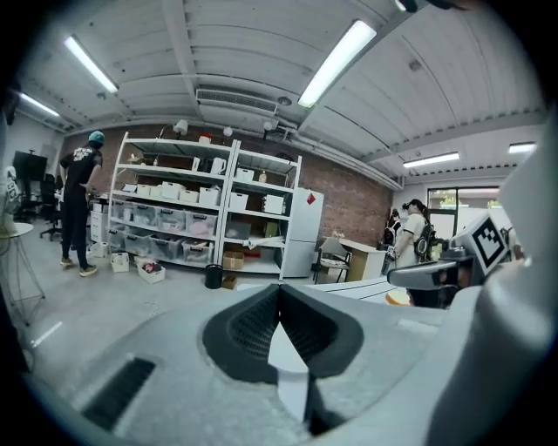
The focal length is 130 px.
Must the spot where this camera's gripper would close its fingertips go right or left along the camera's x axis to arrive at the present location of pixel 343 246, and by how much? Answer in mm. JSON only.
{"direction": "right", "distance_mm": 1119}

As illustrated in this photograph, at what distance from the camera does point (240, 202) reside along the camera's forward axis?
1.78 metres

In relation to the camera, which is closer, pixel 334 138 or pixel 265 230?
pixel 265 230

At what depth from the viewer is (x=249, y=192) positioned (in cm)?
236.6

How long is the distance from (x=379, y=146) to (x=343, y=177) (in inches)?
43.30

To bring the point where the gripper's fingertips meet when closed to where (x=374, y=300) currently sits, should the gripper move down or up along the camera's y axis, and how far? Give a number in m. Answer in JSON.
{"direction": "down", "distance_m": 0.239}

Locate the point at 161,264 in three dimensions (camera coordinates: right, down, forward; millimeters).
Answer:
(-1776, 701, 1552)

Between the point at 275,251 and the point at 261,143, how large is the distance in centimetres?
213.8

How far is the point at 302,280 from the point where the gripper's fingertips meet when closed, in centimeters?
219.1

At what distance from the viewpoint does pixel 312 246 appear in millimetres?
2140

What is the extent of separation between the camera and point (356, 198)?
3113mm

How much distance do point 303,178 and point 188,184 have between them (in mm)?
2231

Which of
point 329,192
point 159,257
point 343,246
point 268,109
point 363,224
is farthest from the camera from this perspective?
point 363,224

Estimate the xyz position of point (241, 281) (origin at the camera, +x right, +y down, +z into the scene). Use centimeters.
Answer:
(-53.8, 91.2, 174.4)

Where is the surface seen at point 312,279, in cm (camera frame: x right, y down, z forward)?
(59.3, 106.3, 213.8)

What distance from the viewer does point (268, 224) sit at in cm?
211.1

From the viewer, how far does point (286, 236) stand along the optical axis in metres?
1.95

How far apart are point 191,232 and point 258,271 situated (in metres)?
1.10

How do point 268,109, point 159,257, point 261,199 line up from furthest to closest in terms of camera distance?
point 261,199 > point 268,109 > point 159,257

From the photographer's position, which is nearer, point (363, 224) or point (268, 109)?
point (268, 109)

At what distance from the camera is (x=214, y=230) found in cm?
169.6

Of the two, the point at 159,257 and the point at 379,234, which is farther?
the point at 379,234

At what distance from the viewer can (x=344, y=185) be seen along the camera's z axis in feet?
9.80

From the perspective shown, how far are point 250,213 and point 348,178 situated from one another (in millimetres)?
2627

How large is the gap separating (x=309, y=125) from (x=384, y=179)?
2576 millimetres

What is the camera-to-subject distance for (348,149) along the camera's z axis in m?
2.77

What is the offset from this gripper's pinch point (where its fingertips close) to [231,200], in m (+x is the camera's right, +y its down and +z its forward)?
(-0.653, -0.297, 1.627)
